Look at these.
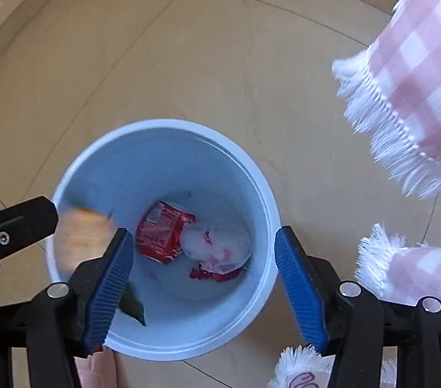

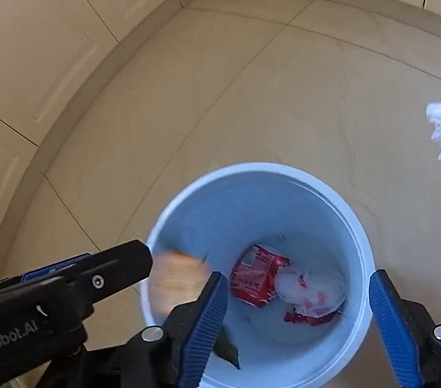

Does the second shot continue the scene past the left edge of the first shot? yes
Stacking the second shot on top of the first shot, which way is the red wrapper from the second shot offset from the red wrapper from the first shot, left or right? right
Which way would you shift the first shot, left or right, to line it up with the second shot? right
